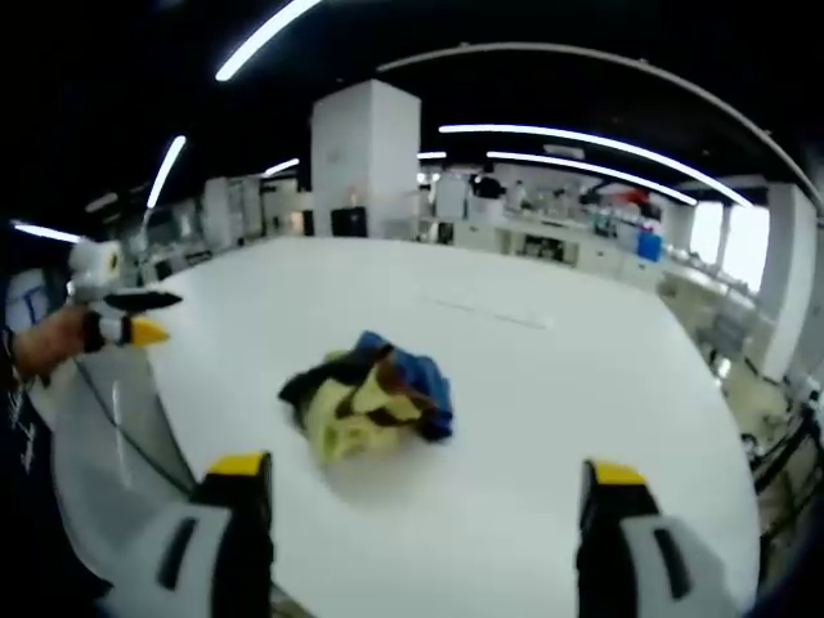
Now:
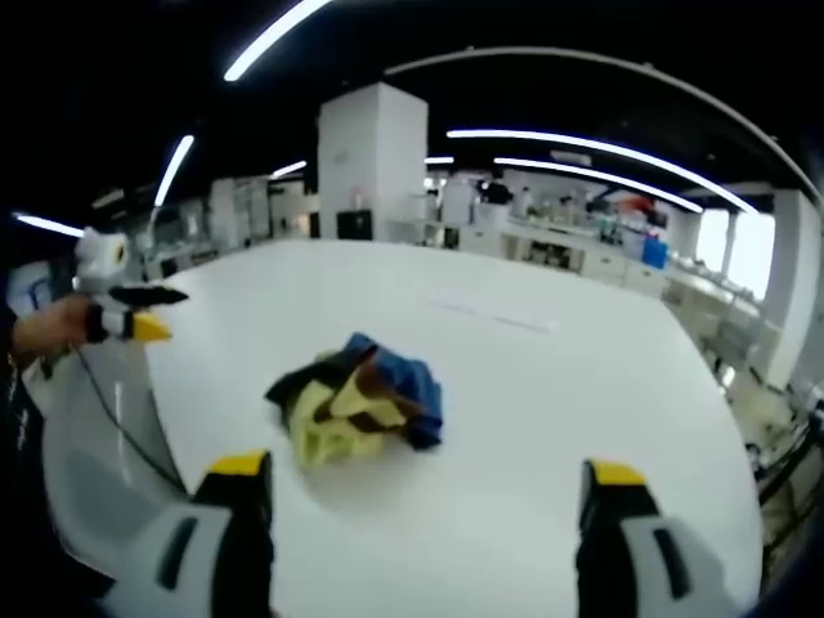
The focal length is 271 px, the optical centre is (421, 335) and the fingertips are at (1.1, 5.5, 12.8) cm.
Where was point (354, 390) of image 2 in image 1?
[375, 386]
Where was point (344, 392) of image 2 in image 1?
[365, 388]
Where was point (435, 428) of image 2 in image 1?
[446, 420]
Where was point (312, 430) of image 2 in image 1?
[331, 426]
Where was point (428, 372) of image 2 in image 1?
[436, 368]
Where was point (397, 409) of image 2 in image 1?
[412, 403]
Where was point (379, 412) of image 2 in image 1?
[395, 407]
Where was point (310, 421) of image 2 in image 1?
[332, 417]
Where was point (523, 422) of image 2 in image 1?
[527, 415]
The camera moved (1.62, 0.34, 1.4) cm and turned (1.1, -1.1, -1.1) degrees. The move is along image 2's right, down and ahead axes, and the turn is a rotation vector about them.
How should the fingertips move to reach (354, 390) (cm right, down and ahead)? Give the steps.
Match in image 1: (375, 386)
Lens distortion: small
Without the rotation = (375, 386) rotated by (-1.1, 1.1, 1.1) degrees = (379, 390)
Parallax in x = 379 − 354 = 25 px
Pixels from centre = 379 − 421 = -42 px
Depth = (focal length × move right − pixels from centre × move ahead) ÷ parallax = (271 × 1.62 − (-42) × 1.4) ÷ 25 = (439.02 − (-58.8)) ÷ 25 = 497.82 ÷ 25 = 19.9 cm
Right of the camera ≈ -5.1 cm
Down from the camera ≈ 4.2 cm
From the fingertips = (right, down, depth) − fingertips = (-5.1, 4.2, 19.9) − (1.1, 5.5, 12.8) = (-6.2, -1.3, 7.1) cm
Would closing now pinch that exact spot? no
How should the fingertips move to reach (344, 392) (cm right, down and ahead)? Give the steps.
Match in image 1: (365, 388)
Lens distortion: too large to triangulate
Estimated depth ≈ 20.5 cm
Right of the camera ≈ -6.1 cm
Down from the camera ≈ 4.5 cm
From the fingertips = (right, down, depth) − fingertips = (-6.1, 4.5, 20.5) − (1.1, 5.5, 12.8) = (-7.2, -1.0, 7.7) cm
Would closing now pinch that exact spot? no
